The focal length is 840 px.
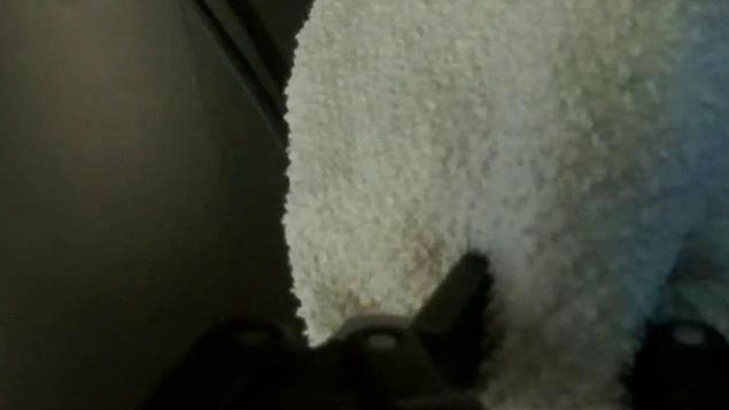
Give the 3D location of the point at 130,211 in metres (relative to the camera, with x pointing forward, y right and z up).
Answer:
(0.456, -0.127, -0.004)

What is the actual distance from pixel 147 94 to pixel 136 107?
0.010m

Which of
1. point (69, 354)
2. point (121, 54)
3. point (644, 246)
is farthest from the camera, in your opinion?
point (69, 354)

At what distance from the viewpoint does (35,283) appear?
1.609 ft

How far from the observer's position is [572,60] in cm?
14.2

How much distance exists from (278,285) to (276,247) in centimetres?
2.5

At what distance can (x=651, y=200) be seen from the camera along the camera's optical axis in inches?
5.30

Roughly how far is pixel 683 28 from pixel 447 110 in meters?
0.044

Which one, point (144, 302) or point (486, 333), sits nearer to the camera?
point (486, 333)

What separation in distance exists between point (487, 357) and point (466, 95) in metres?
0.048

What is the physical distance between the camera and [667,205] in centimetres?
13.5

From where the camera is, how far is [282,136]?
0.418 meters

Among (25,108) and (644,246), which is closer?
(644,246)

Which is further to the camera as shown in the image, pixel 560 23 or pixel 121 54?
pixel 121 54

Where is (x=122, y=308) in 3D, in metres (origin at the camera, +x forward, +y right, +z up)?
(0.491, -0.141, -0.060)

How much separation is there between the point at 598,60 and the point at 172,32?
29.7 cm

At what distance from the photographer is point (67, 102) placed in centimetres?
42.6

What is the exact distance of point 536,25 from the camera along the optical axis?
0.486ft

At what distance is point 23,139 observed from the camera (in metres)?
0.441

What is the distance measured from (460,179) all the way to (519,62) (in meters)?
0.024

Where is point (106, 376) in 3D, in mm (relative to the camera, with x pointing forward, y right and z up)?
(520, -159, -105)

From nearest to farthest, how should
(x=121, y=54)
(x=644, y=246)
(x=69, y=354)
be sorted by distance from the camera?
(x=644, y=246) → (x=121, y=54) → (x=69, y=354)

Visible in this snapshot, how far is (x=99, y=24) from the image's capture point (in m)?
0.402
